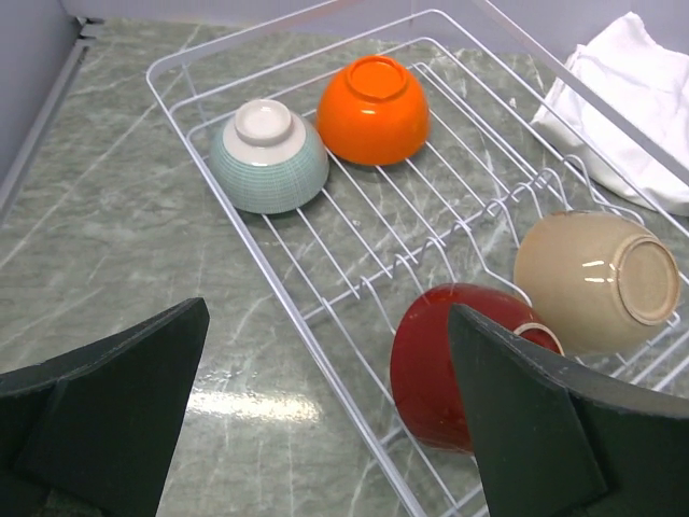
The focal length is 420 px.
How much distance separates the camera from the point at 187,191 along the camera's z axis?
41.1cm

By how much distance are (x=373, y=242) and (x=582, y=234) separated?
17.5cm

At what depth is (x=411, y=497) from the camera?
0.948 feet

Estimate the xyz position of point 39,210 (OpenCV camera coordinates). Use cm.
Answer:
(-28.6, -4.8, 39.2)

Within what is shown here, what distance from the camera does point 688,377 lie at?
357 mm

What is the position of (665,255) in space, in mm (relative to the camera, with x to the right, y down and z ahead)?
(219, -4, 282)

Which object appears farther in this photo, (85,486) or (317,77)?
(317,77)

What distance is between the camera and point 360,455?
31.5cm

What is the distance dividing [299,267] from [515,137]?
0.937 ft

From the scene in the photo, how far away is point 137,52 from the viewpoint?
19.45 inches

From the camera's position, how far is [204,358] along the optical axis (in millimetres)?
340

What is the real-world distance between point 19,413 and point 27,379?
16mm

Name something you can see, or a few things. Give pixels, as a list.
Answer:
- white wire dish rack (281,289)

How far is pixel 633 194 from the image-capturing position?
1.401ft

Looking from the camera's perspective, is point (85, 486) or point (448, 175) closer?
point (85, 486)

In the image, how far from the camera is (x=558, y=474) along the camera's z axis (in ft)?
0.237

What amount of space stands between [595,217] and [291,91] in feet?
1.121

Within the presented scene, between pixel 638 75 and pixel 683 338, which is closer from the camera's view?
pixel 683 338
